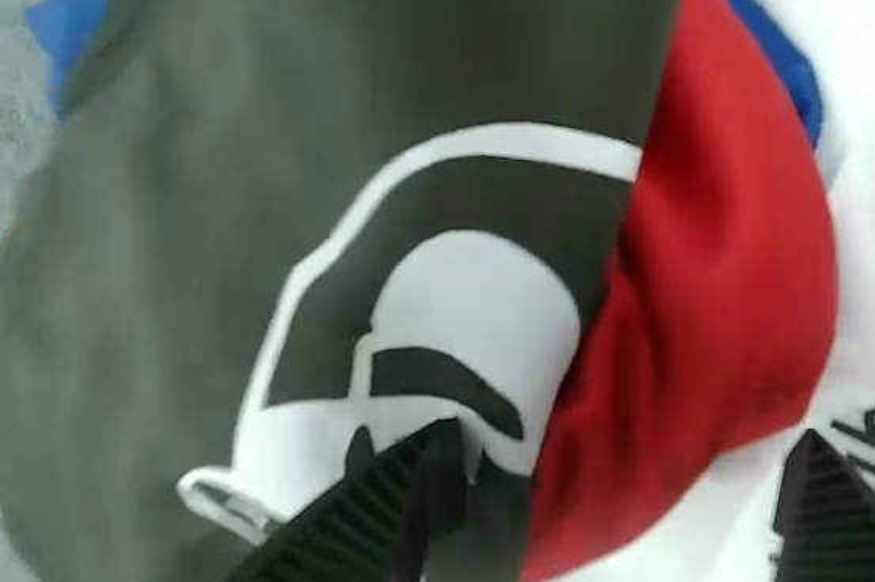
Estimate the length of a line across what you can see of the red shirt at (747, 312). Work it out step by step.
Physical size ≈ 5.0 cm
Opposite edges: (609, 271), (831, 338)
Size in the image = √((831 − 609)² + (338 − 271)²) = 232 px
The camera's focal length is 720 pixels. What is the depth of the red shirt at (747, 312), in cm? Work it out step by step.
Distance = focal length × physical size / size in the image = 720 × 5.0 / 232 = 15.5 cm
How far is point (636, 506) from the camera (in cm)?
16.9
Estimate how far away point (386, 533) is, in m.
0.102
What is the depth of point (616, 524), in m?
0.171
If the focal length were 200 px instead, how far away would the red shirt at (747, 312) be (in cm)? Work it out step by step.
Distance = focal length × physical size / size in the image = 200 × 5.0 / 232 = 4.3 cm
